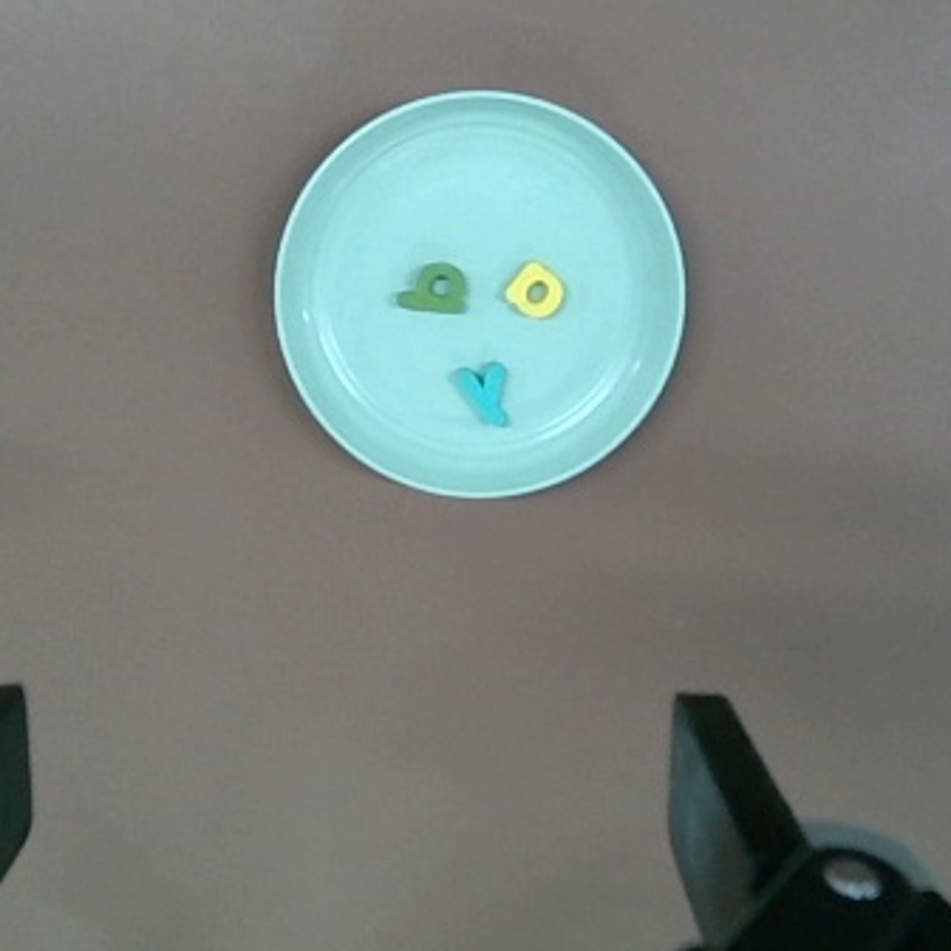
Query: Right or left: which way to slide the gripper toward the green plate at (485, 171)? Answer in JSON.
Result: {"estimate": "right"}
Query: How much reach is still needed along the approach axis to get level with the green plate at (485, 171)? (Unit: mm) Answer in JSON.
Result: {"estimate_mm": 387}
